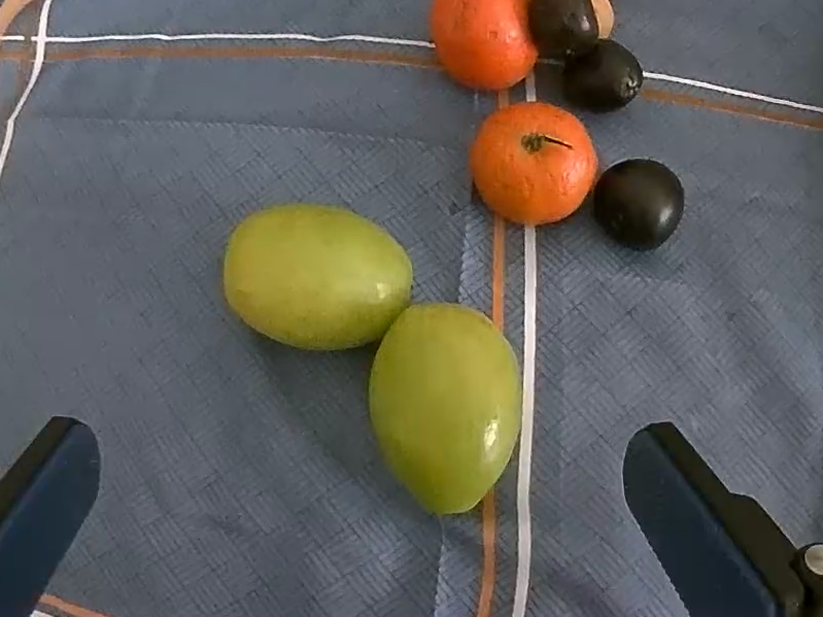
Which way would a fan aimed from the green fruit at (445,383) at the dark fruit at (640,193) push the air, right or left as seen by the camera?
right
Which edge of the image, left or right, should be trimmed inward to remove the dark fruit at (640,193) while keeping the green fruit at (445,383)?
right
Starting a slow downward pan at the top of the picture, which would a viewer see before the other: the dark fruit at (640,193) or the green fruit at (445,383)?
the dark fruit
